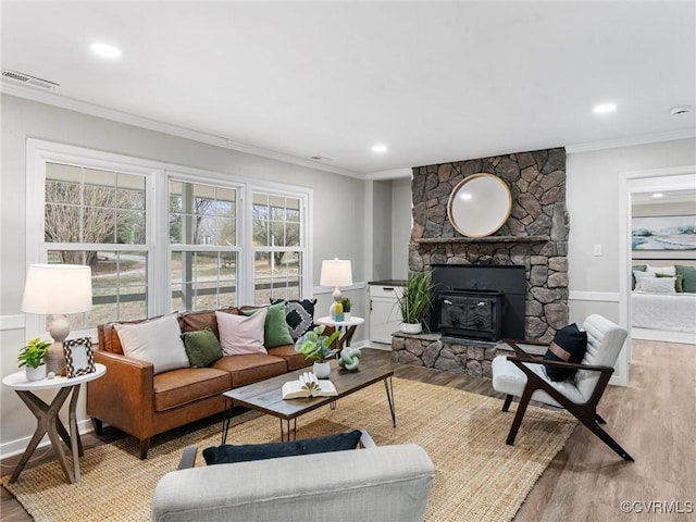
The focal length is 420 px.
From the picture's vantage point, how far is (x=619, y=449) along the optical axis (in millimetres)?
2771

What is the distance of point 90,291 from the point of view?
2734 mm

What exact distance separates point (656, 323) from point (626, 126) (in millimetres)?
4670

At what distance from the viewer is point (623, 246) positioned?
14.2 ft

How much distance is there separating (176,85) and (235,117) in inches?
29.9

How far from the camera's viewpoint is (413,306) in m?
5.34

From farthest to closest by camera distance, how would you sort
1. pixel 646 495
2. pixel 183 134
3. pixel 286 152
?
pixel 286 152 > pixel 183 134 > pixel 646 495

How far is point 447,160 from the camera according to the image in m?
5.26

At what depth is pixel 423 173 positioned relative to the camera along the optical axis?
18.4 ft

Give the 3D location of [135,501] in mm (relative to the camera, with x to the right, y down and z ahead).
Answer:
(-1147, 1299, 2281)

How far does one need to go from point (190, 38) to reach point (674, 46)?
2.67 meters

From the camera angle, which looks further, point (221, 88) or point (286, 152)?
point (286, 152)

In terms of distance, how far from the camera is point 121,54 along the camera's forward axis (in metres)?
2.46

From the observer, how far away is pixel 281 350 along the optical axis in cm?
393

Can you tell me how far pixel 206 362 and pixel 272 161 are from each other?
2.45 meters

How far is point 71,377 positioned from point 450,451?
2.46m

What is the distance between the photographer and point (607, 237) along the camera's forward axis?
445 cm

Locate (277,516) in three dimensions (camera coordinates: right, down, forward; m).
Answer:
(-0.16, 0.57, 0.94)

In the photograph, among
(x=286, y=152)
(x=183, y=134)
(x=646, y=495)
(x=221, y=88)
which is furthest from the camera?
(x=286, y=152)

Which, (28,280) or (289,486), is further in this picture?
(28,280)

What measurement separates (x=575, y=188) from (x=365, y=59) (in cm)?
318

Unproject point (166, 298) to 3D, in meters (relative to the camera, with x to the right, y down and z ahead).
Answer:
(-1.64, 0.34, 3.84)

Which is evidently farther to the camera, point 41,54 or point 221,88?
point 221,88
